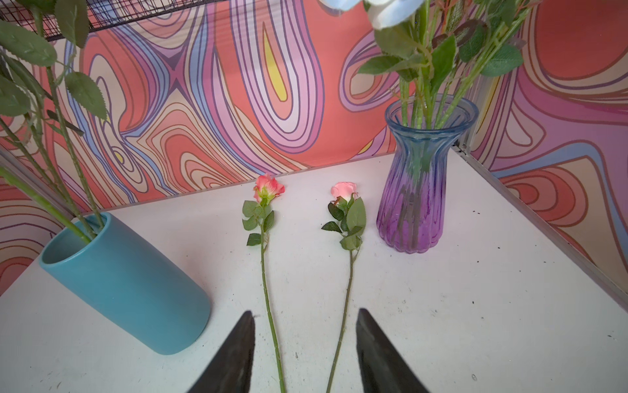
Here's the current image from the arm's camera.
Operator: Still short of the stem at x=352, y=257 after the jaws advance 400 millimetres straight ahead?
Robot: No
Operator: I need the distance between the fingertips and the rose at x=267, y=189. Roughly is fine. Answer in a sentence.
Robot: Right now, the rose at x=267, y=189 is 442 millimetres from the gripper tips.
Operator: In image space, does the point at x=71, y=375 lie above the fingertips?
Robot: No.
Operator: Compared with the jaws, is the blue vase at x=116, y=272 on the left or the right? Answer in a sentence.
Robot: The blue vase at x=116, y=272 is positioned to the gripper's left.
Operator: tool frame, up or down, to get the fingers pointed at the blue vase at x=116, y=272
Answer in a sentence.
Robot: For pointing at the blue vase at x=116, y=272, the required vertical shift in the gripper frame is down.
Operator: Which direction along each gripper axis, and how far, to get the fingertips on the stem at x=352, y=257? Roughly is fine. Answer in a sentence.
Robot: Measured from the fingertips in the gripper frame, the stem at x=352, y=257 lies 94 millimetres to the right, 181 millimetres down and 242 millimetres forward.
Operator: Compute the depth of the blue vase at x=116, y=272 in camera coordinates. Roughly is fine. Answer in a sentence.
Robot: Measured from the camera, the blue vase at x=116, y=272 is 240 millimetres away.
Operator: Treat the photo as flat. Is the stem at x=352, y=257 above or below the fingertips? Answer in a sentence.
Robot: In the photo, the stem at x=352, y=257 is above the fingertips.
